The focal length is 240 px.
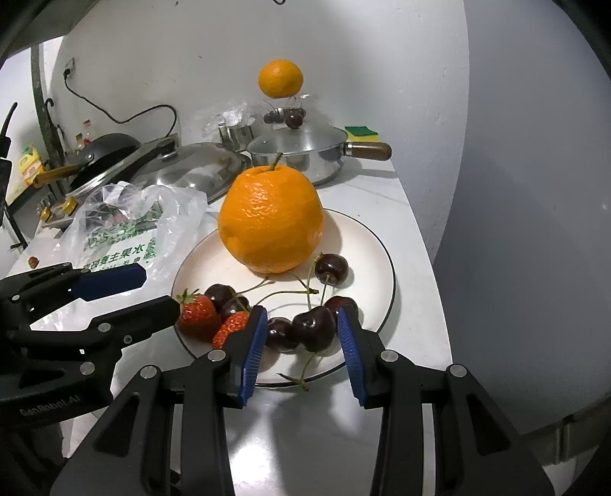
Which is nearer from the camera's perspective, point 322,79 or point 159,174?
point 159,174

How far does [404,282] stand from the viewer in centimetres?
20.1

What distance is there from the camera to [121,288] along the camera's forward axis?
12.9 cm

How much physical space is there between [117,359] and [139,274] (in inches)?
3.05

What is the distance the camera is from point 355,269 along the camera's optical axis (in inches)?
8.03

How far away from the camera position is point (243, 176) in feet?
0.585

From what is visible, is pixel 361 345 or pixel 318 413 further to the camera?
pixel 318 413

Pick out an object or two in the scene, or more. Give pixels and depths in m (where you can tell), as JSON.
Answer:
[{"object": "strawberry", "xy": [197, 314], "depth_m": 0.145}, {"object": "black frying pan", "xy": [110, 145]}, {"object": "plate", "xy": [366, 259], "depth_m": 0.202}, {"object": "cherry", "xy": [314, 328], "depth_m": 0.136}]

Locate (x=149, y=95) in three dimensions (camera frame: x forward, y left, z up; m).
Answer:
(0.530, 0.507, 0.511)

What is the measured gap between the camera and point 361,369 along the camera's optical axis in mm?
75

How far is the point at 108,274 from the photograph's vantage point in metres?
0.119

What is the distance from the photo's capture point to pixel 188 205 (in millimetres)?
247

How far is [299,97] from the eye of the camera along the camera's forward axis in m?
0.423

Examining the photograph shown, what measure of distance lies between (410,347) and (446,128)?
2.019 feet

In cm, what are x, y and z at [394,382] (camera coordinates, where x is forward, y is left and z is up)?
(6.3, -3.0, -4.3)

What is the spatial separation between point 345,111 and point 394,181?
31.5 cm

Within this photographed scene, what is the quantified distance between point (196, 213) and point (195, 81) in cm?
55.9

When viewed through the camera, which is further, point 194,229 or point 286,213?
point 194,229
